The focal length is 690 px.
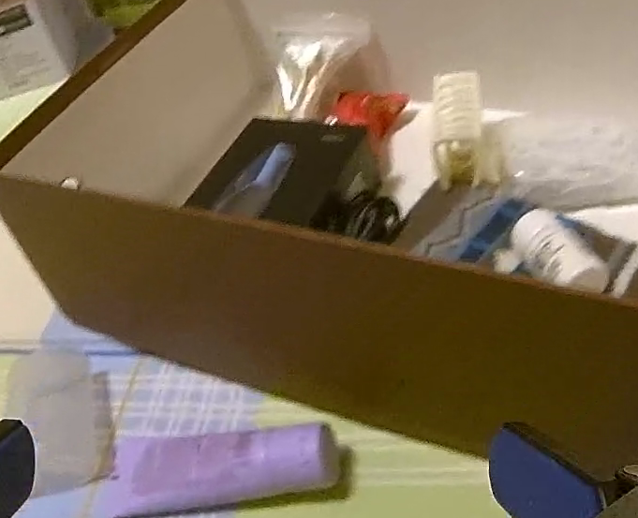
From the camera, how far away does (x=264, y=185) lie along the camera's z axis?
0.375 m

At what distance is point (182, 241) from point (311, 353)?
0.070m

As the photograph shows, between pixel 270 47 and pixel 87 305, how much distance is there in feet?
0.793

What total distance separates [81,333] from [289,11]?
0.256 meters

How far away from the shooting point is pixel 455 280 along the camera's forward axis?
0.696 feet

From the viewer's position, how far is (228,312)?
0.963ft

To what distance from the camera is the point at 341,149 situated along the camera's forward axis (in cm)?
38.5

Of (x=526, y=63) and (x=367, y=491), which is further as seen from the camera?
(x=526, y=63)

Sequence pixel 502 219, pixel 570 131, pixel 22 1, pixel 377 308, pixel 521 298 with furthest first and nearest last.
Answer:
pixel 22 1, pixel 570 131, pixel 502 219, pixel 377 308, pixel 521 298

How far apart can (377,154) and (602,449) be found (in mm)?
224

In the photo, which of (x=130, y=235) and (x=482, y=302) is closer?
(x=482, y=302)

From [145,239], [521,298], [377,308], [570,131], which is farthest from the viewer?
[570,131]

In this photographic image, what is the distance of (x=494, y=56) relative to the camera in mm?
420

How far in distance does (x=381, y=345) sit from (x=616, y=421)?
0.091m

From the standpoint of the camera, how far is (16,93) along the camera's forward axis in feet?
2.098

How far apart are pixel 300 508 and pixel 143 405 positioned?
0.107 meters

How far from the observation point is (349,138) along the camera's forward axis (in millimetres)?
391

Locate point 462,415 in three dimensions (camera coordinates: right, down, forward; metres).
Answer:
(0.057, 0.061, 0.269)

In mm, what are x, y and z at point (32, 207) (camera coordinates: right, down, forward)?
(-134, -24, 311)

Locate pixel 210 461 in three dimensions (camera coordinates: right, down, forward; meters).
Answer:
(-0.046, 0.087, 0.293)

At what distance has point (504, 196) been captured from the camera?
36.1 cm

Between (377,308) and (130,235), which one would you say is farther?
(130,235)

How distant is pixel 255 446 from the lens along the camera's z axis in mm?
288
